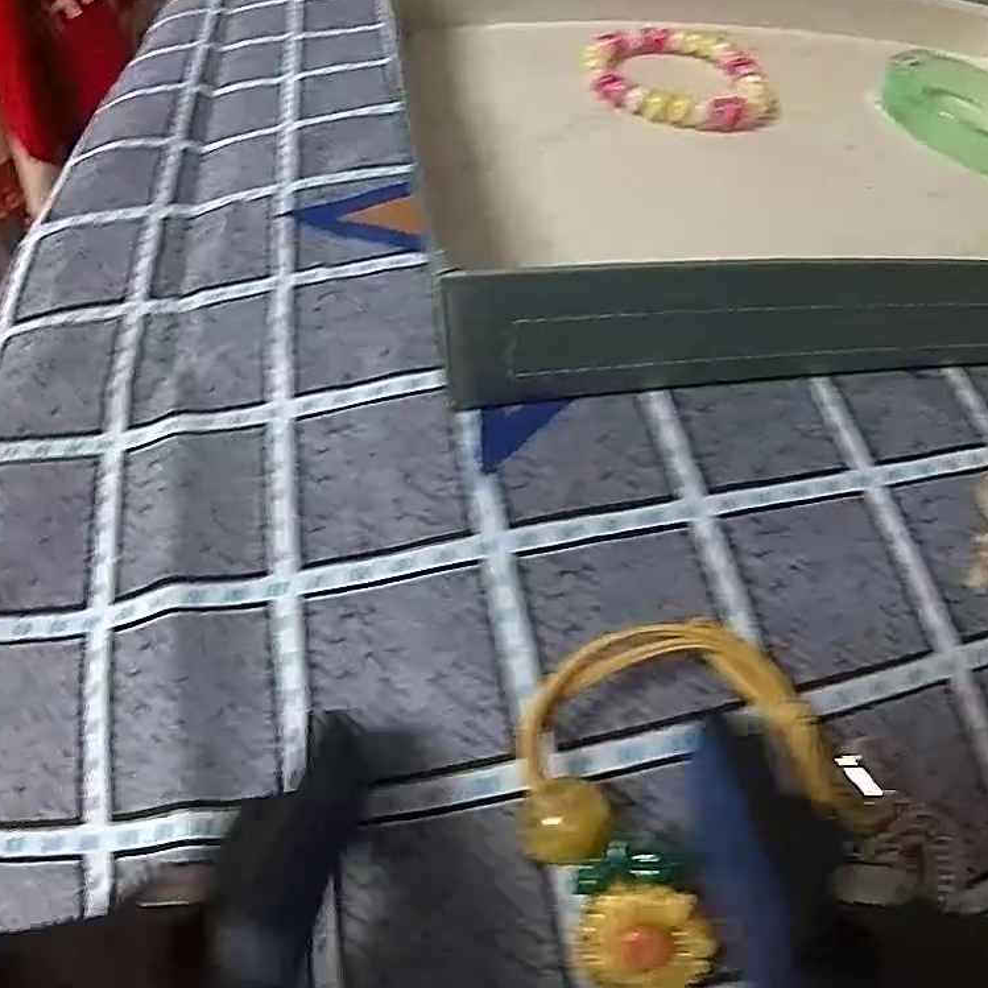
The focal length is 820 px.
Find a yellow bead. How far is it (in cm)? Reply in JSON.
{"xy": [570, 811], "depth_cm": 11.2}
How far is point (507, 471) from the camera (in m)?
0.158
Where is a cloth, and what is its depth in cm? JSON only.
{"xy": [203, 501], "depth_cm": 15.4}
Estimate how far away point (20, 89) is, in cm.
53.4
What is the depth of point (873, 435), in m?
0.166
